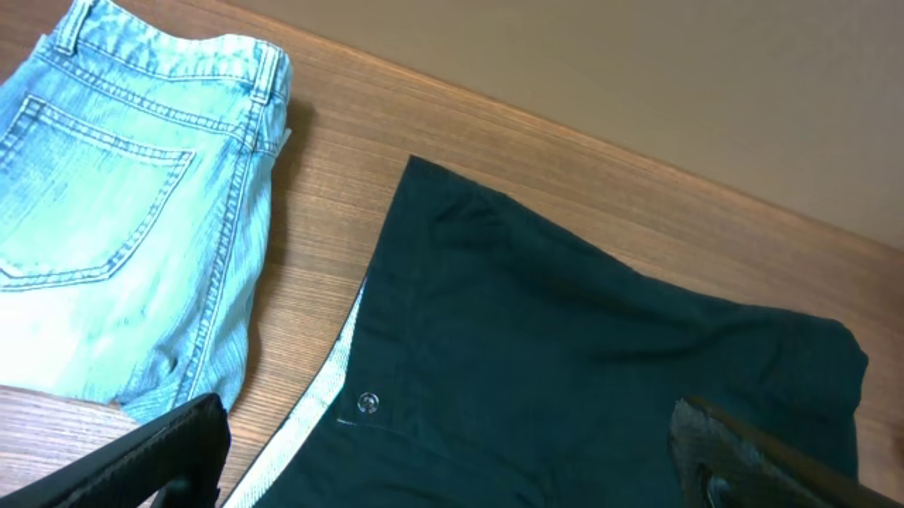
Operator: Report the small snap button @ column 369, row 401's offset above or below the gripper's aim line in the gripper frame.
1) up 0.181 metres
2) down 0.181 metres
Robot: 2
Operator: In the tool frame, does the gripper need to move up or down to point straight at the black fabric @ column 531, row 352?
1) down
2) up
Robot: 1
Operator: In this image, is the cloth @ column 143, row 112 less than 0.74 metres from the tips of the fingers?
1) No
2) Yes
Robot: 2
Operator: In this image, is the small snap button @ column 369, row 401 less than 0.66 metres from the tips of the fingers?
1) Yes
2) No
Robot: 1
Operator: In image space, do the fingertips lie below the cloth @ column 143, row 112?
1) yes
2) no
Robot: 1
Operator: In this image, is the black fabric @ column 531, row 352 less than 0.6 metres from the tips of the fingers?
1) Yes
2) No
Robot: 1
